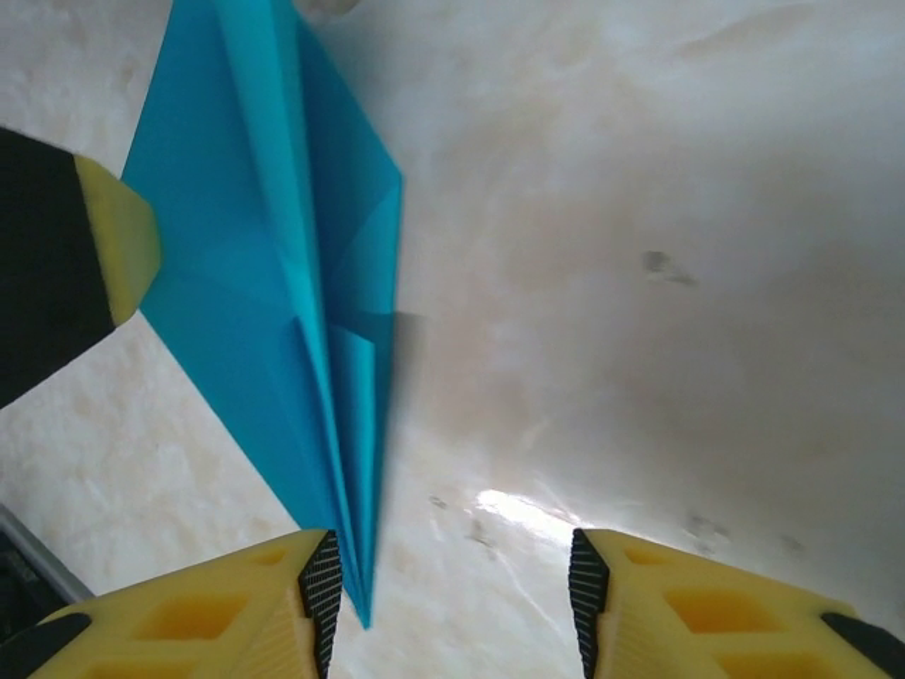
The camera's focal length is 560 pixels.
Operator: The teal-blue paper at 269,300 — how much sideways and how much up or down to line up in m?
Robot: The offset is 0.053 m left and 0.015 m up.
Operator: Tell me the distance from the viewpoint to the teal-blue paper at 269,300. Use m.
Robot: The teal-blue paper at 269,300 sits about 0.159 m away.
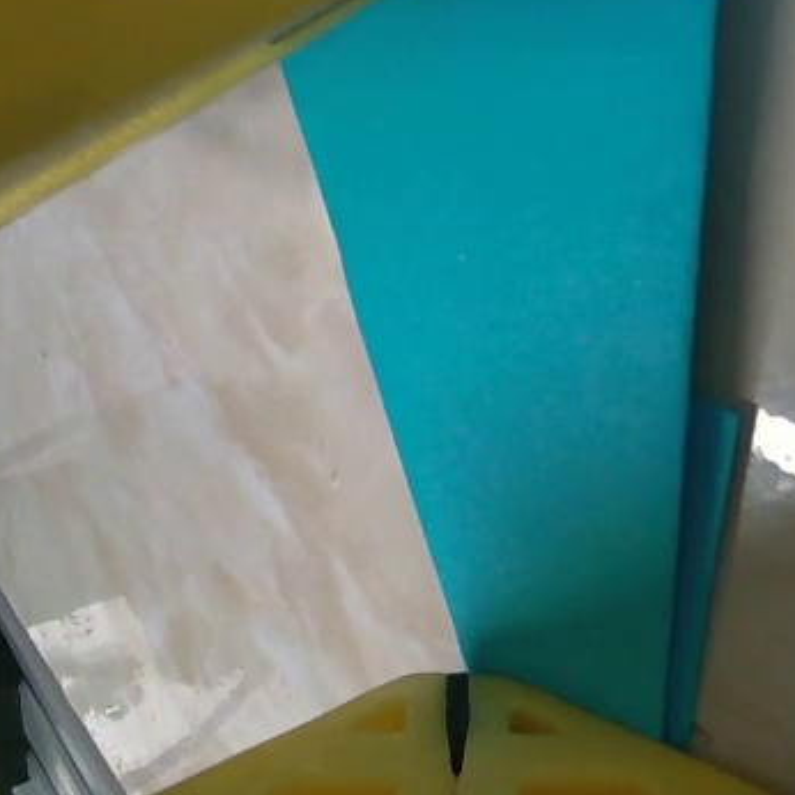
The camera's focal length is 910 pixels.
Operator: The teal-blue paper at 506,118 — how much sideways and how much up or down to line up in m?
Robot: The offset is 0.003 m right and 0.060 m up.
Operator: Tell me the distance from the viewpoint to the teal-blue paper at 506,118. Use m.
Robot: The teal-blue paper at 506,118 sits about 0.069 m away.
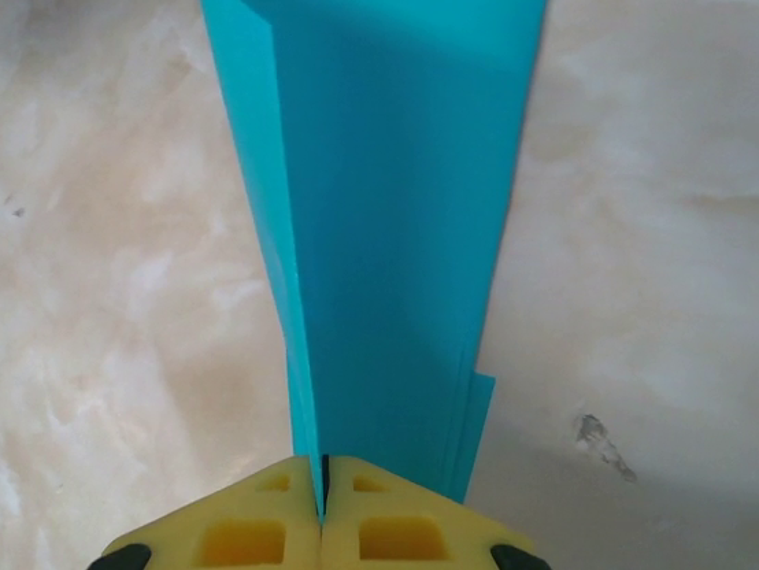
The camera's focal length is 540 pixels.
Operator: The teal-blue paper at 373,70 — how much sideways and how much up or down to line up in m?
Robot: The offset is 0.012 m right and 0.062 m up.
Operator: Tell me the distance from the viewpoint to the teal-blue paper. Use m.
Robot: The teal-blue paper sits about 0.124 m away.
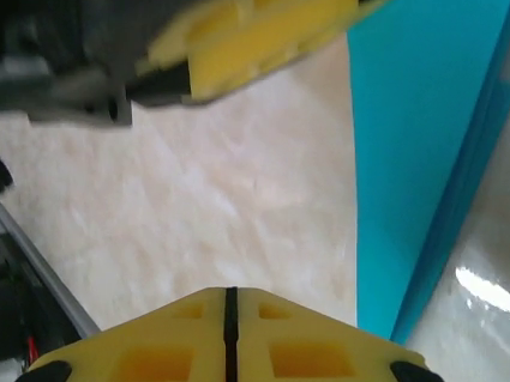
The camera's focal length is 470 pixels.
Operator: The teal-blue paper at 426,56 — how much sideways and how much up or down to line up in m?
Robot: The offset is 0.045 m right and 0.041 m up.
Operator: Tell me the distance from the viewpoint to the teal-blue paper at 426,56. Use m.
Robot: The teal-blue paper at 426,56 sits about 0.110 m away.
